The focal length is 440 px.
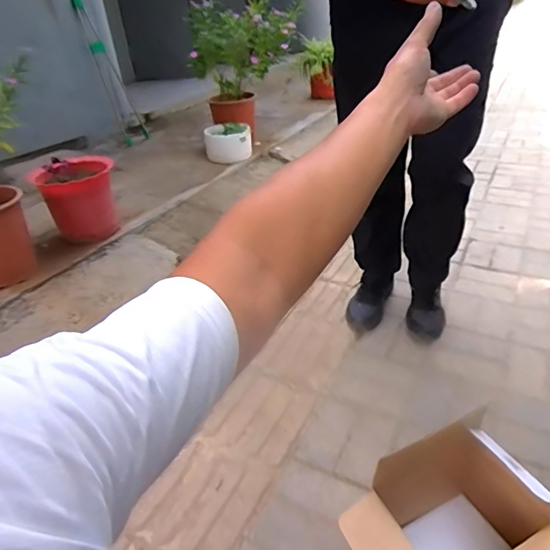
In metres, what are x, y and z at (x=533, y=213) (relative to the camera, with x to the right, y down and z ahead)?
(1.082, -0.257, 1.863)

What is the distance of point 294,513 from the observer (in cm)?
89.6

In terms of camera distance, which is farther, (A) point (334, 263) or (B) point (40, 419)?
(A) point (334, 263)

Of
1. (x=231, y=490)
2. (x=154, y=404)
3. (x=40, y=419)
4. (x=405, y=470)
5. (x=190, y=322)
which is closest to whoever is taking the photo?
(x=40, y=419)

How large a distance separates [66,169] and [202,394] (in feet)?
5.74

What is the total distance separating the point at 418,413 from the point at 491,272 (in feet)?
2.36

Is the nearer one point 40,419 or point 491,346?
point 40,419

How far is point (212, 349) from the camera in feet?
0.83

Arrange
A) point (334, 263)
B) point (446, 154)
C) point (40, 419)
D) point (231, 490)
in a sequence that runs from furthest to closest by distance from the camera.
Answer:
point (334, 263), point (446, 154), point (231, 490), point (40, 419)

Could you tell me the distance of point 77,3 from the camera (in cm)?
236.9

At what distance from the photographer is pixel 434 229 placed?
1.19 metres

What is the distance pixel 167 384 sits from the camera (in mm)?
226

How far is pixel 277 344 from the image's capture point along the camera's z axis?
139.4 centimetres

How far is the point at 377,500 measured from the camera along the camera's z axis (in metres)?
0.68

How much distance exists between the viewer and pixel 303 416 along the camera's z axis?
1.09 metres

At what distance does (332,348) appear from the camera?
1316mm

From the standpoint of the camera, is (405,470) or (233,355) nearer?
(233,355)

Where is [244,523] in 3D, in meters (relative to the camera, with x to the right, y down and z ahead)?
(-0.060, 0.495, 0.886)

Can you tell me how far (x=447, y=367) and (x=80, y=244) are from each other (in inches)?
56.59

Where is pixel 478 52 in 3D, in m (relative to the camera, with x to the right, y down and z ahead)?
(0.460, -0.503, 1.006)

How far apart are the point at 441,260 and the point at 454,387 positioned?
1.141 feet

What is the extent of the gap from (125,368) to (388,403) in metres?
0.98

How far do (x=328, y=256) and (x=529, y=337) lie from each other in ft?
3.76
